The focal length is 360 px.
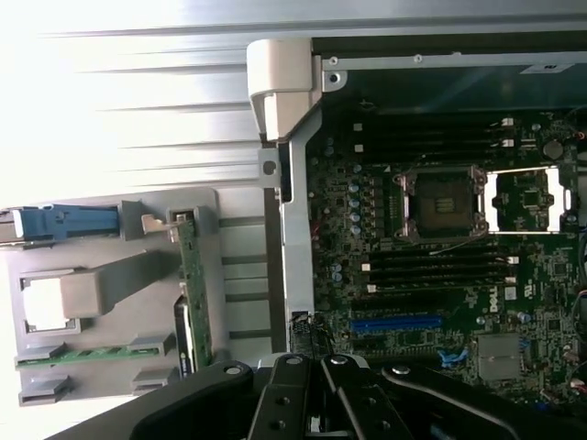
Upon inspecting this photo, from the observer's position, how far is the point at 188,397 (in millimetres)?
87

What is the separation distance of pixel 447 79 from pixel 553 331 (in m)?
0.297

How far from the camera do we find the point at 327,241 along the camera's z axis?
1.174 feet

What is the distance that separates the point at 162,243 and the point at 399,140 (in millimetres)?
261

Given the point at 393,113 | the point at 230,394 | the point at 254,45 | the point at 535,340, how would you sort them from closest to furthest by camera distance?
the point at 230,394
the point at 254,45
the point at 393,113
the point at 535,340

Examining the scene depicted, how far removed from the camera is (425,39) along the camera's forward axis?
20.8 cm

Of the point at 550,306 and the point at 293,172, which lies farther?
the point at 550,306

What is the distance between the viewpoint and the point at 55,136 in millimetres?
369

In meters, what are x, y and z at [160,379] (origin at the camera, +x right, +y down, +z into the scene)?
(-0.130, 0.152, 0.353)

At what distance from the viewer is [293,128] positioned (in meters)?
0.213

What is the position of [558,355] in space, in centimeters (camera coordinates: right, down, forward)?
(27.8, 13.7, 37.4)

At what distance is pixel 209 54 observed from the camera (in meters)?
0.368

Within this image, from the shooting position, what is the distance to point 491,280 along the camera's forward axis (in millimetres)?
360

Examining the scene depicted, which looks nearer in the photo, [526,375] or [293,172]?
[293,172]

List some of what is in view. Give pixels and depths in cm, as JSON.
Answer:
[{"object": "CPU socket", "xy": [444, 203], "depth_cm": 36.1}, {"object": "gpu", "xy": [192, 275], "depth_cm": 30.7}]

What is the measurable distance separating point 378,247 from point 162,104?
0.865 feet

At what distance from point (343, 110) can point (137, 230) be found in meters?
0.229

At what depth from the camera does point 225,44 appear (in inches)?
14.49
